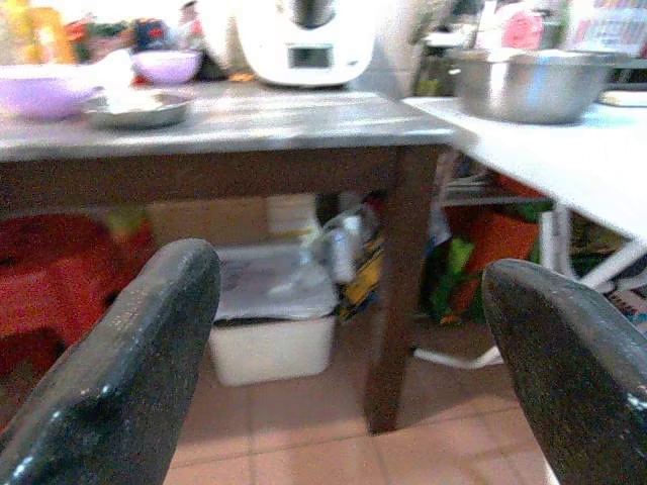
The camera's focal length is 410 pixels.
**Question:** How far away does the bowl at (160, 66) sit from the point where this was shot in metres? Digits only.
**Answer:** 0.903

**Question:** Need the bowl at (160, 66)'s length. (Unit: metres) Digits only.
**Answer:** 0.140

